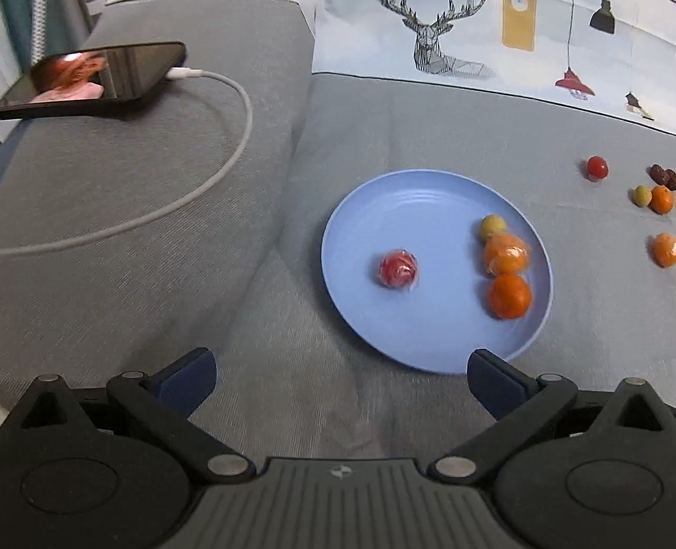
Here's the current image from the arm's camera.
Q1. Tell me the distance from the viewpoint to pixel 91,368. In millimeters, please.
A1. Pixel 91,368 is at a depth of 146 millimeters.

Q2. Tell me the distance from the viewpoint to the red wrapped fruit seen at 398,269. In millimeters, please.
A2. The red wrapped fruit seen at 398,269 is at a depth of 301 millimeters.

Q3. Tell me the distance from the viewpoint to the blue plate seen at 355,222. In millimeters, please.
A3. The blue plate seen at 355,222 is at a depth of 341 millimeters.

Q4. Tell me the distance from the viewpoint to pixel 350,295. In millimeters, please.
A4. Pixel 350,295 is at a depth of 306 millimeters.

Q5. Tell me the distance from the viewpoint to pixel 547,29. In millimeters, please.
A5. Pixel 547,29 is at a depth of 486 millimeters.

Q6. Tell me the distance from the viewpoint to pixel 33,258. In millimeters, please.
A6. Pixel 33,258 is at a depth of 150 millimeters.

